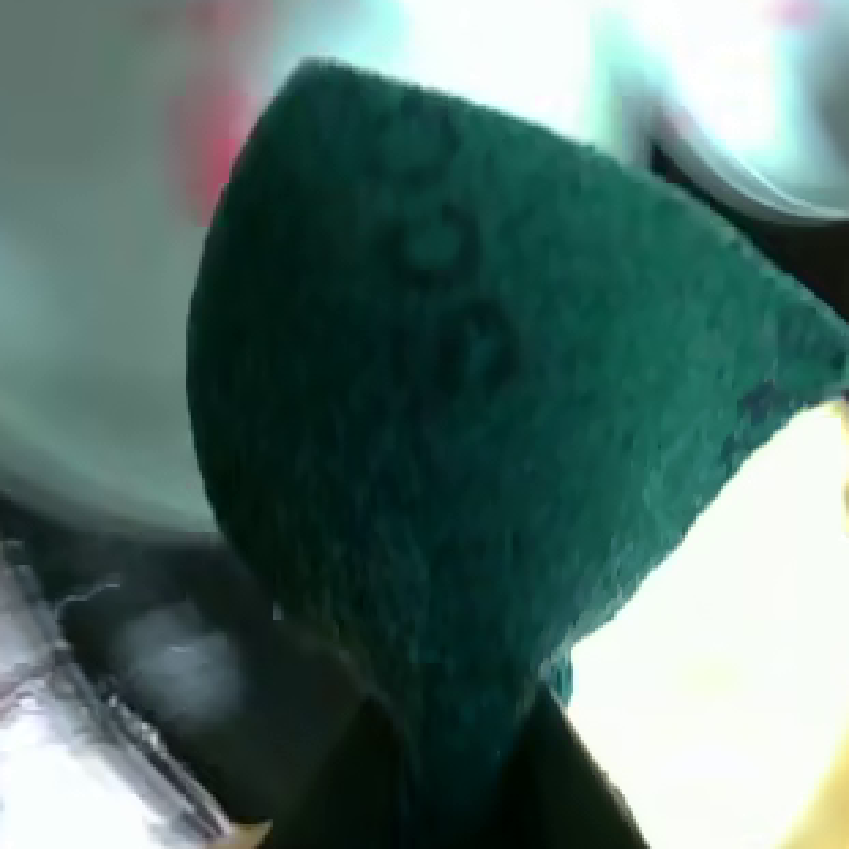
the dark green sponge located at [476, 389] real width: 5.5 centimeters
